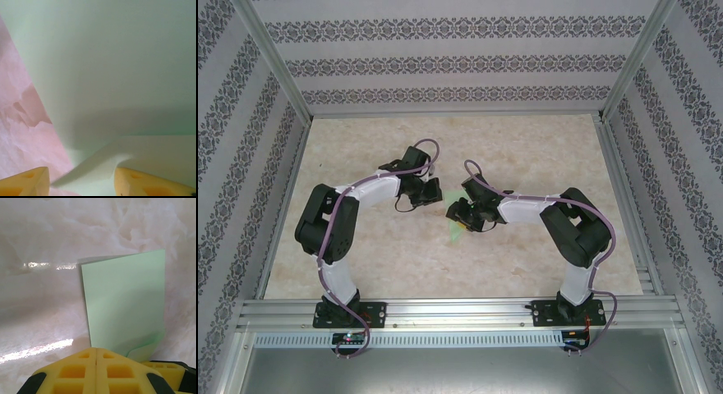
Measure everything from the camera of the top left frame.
Give the fingertip-relative position of the paper at (127,67), gripper frame.
1. 0.6 inches to the right, 2.3 inches down and 0.1 inches back
2. 0.6 inches to the right, 2.3 inches up and 0.1 inches back
2.
